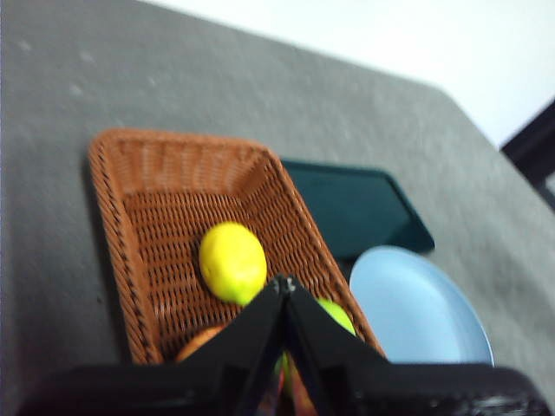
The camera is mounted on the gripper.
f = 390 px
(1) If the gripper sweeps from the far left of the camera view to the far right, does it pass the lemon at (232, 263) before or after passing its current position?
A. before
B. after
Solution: A.
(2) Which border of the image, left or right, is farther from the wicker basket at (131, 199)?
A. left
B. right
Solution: B.
